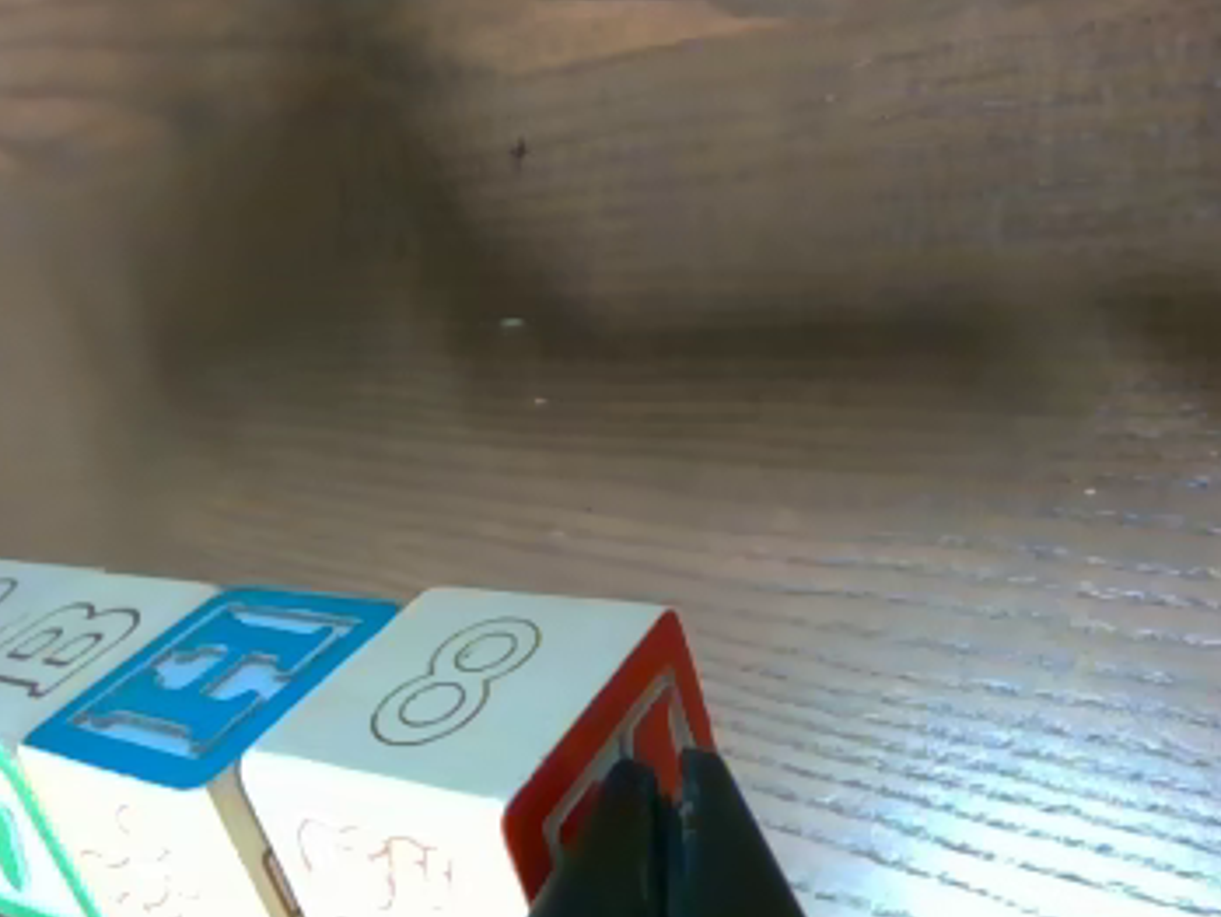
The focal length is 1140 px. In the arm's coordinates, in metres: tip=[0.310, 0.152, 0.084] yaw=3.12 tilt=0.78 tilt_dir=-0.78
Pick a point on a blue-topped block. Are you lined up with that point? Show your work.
Blue-topped block: at (183, 705)
Where the gripper would land, going straight down: (1003, 707)
Offset right in the picture ~ -0.046 m
Offset up in the picture ~ 0.009 m
Picture right, in the arm's axes = (cos(yaw), sin(yaw)) = (cos(3.12), sin(3.12)) = (-1.000, 0.022)
Picture up, in the arm's axes = (-sin(yaw), cos(yaw)) = (-0.022, -1.000)
Move = offset right * picture right + offset up * picture up = -0.046 * (-1.000, 0.022) + 0.009 * (-0.022, -1.000) = (0.046, -0.010) m
Target = tip + move = (0.310, 0.152) + (0.046, -0.010) = (0.356, 0.142) m
Distance to move = sqrt(0.046**2 + (-0.010)**2) = 0.047 m
Lined up (within 0.02 m)? 0.047 >= 0.02, so no
